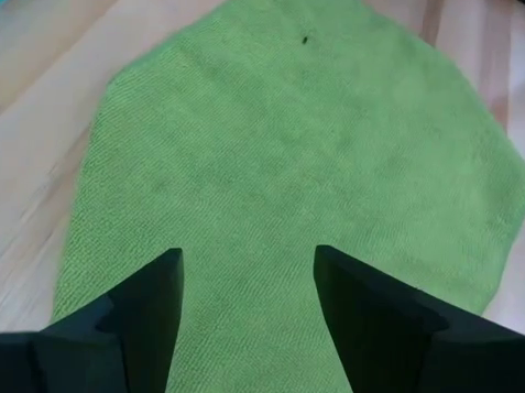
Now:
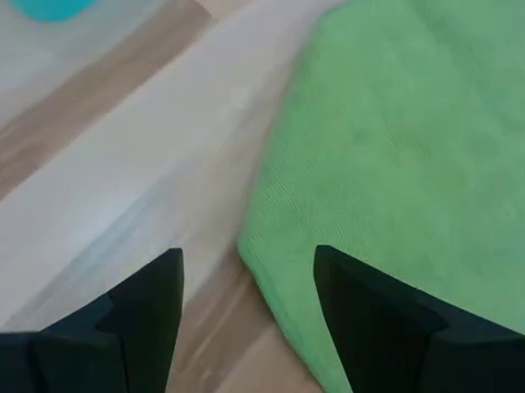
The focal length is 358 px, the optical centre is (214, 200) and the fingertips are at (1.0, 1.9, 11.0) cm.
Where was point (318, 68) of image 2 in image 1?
[112, 132]
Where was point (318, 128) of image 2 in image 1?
[120, 186]
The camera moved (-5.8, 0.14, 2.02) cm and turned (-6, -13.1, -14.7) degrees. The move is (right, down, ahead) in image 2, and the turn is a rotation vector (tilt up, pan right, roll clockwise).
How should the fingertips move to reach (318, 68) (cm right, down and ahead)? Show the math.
Match in image 1: (112, 132)
Lens distortion: small
With the camera's turn undone = (112, 132) rotated by (6, 13.1, 14.7) degrees = (219, 82)
Parallax in x = 219 − 318 = -99 px
Pixels from centre = 219 − 214 = 5 px
Depth = (focal length × move right − pixels from centre × move ahead) ÷ parallax = (358 × (-5.8) − 5 × 2.02) ÷ (-99) = (-2076.4 − 10.1) ÷ (-99) = -2086.5 ÷ (-99) = 21.1 cm
Right of the camera = (x − centre x) × depth ÷ focal length = (318 − 214) × 21.1 ÷ 358 = 6.1 cm
Down from the camera = (y − centre y) × depth ÷ focal length = (68 − 200) × 21.1 ÷ 358 = -7.8 cm
Offset = (right, down, depth) − fingertips = (6.1, -7.8, 21.1) − (1.0, 1.9, 11.0) = (5.1, -9.7, 10.1) cm
Between the fingers? no
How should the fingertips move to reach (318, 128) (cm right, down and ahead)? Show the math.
Match in image 1: (120, 186)
Lens distortion: small
With the camera's turn undone = (120, 186) rotated by (6, 13.1, 14.7) degrees = (214, 137)
Parallax in x = 214 − 318 = -104 px
Pixels from centre = 214 − 214 = 0 px
Depth = (focal length × move right − pixels from centre × move ahead) ÷ parallax = (358 × (-5.8) − 0 × 2.02) ÷ (-104) = (-2076.4 − 0) ÷ (-104) = -2076.4 ÷ (-104) = 20.0 cm
Right of the camera = (x − centre x) × depth ÷ focal length = (318 − 214) × 20.0 ÷ 358 = 5.8 cm
Down from the camera = (y − centre y) × depth ÷ focal length = (128 − 200) × 20.0 ÷ 358 = -4.0 cm
Offset = (right, down, depth) − fingertips = (5.8, -4.0, 20.0) − (1.0, 1.9, 11.0) = (4.8, -5.9, 9.0) cm
Between the fingers? no
